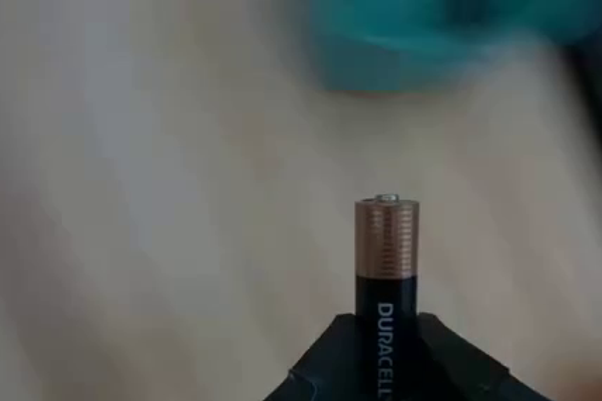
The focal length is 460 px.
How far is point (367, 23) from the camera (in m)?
0.202
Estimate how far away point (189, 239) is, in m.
0.183
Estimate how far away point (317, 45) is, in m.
0.196
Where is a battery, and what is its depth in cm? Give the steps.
Position in the image: (386, 225)
Opposite edges: (356, 306), (415, 306)
Size in pixels = 415 - 356 = 59 px
Actual size ≈ 1.3 cm
Depth = focal length · actual size / size in pixels = 460 · 1.3 / 59 = 10.1 cm
